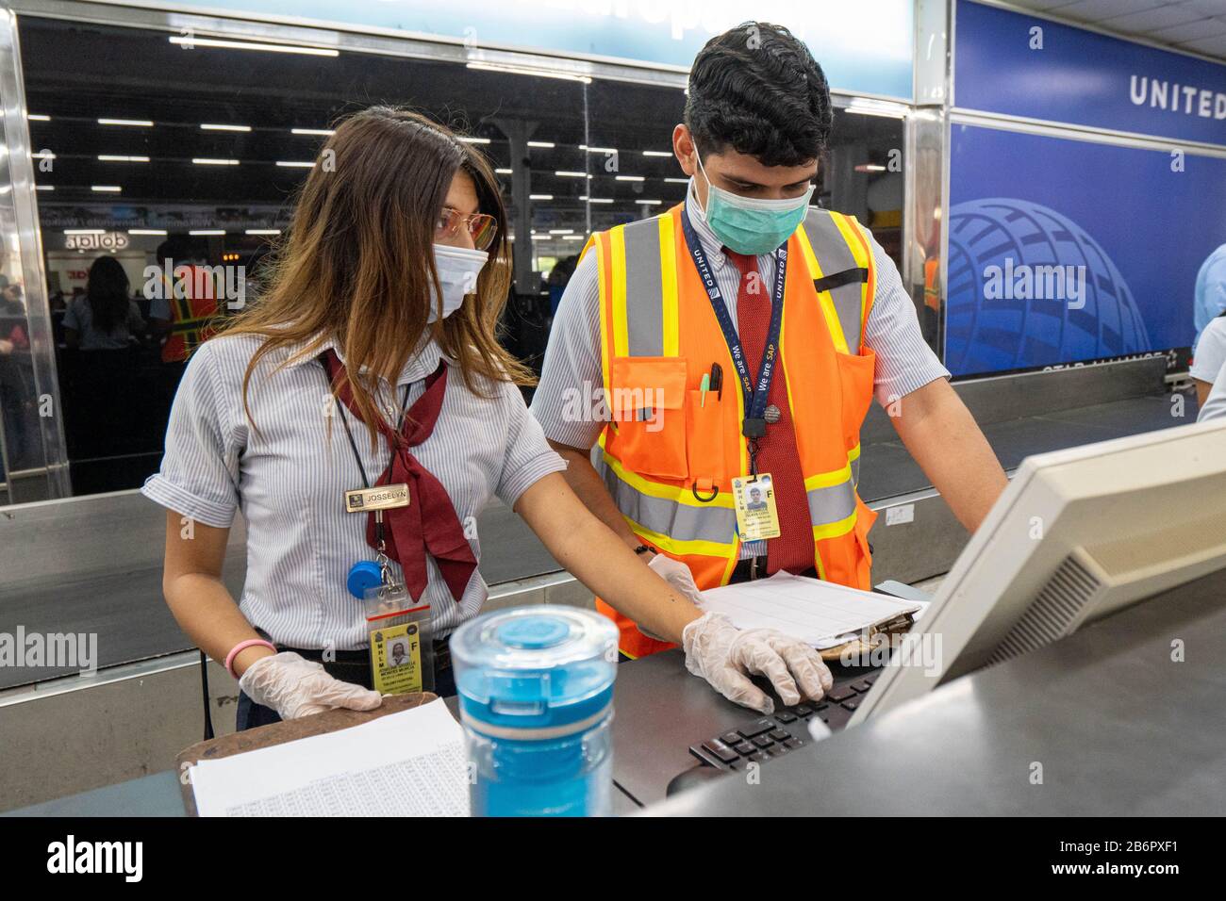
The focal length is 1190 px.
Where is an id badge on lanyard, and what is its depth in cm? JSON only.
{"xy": [751, 388], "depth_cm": 153.9}
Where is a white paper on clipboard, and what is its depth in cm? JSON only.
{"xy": [805, 608], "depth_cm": 138.3}
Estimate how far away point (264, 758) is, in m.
1.08
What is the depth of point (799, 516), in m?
1.53
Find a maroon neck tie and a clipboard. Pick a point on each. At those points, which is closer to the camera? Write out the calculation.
Maroon neck tie: pixel (780, 432), depth ≈ 154.2 cm
Clipboard: pixel (285, 736), depth ≈ 112.0 cm
Depths: 112.0 < 154.2
Closer to the camera: clipboard
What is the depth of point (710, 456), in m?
1.53
